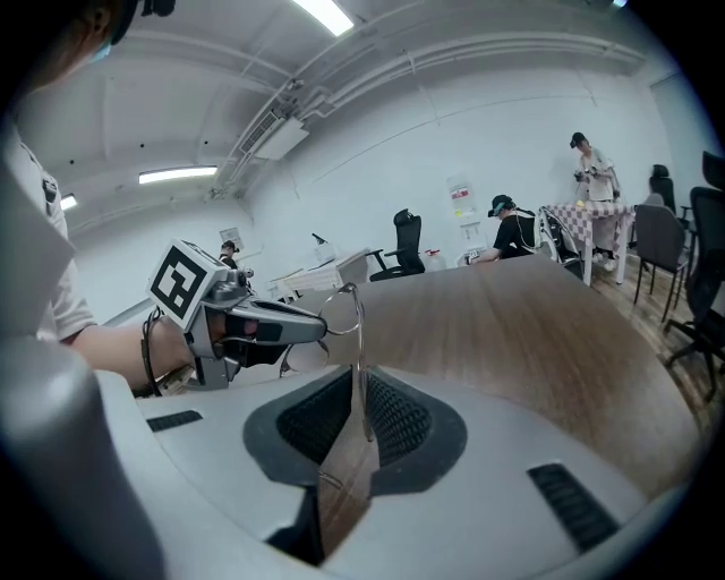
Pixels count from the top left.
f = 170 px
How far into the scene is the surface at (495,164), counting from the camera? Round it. 144 cm
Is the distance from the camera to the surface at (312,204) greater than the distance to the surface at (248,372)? yes
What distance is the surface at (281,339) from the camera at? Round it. 17 cm
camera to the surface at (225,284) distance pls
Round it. 16 cm
